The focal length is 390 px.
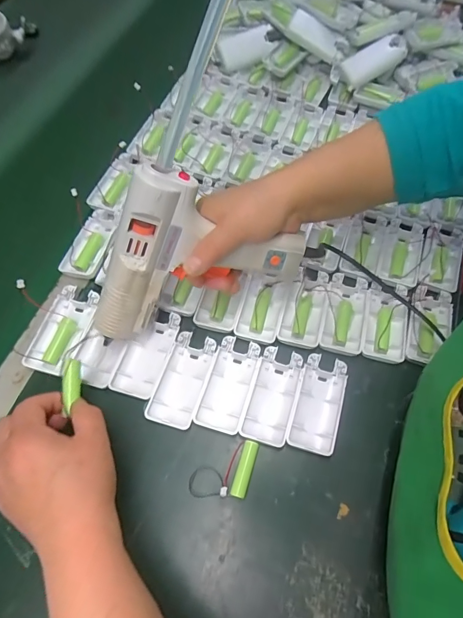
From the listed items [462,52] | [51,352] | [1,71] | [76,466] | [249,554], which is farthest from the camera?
[1,71]

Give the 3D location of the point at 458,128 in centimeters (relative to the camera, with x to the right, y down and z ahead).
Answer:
(18.3, -14.4, 30.2)

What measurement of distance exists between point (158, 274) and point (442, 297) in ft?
1.023

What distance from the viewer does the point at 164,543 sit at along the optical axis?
1.091 feet

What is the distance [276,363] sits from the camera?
1.315 ft

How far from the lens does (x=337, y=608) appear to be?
0.309 metres

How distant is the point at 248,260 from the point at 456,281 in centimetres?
25.5

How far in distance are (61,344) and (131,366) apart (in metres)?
0.074

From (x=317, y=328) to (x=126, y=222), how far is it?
22.7cm

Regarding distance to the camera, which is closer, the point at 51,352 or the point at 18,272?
the point at 51,352

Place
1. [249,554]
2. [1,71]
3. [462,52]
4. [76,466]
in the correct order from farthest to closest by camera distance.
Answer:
[1,71]
[462,52]
[249,554]
[76,466]

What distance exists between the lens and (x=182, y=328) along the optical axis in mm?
418

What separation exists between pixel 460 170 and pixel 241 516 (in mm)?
359

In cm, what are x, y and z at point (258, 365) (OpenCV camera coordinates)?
(2.9, 5.8, 39.4)

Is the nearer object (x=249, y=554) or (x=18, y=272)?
(x=249, y=554)

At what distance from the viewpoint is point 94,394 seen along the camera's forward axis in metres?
0.385

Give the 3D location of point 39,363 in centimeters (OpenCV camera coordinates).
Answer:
(-18.7, 5.5, 39.7)

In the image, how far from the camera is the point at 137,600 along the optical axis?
245 millimetres

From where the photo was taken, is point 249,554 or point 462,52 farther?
point 462,52

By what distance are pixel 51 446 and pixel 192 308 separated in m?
0.199

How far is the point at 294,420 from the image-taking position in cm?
37.2

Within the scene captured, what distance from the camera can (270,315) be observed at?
433 mm

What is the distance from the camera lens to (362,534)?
333mm
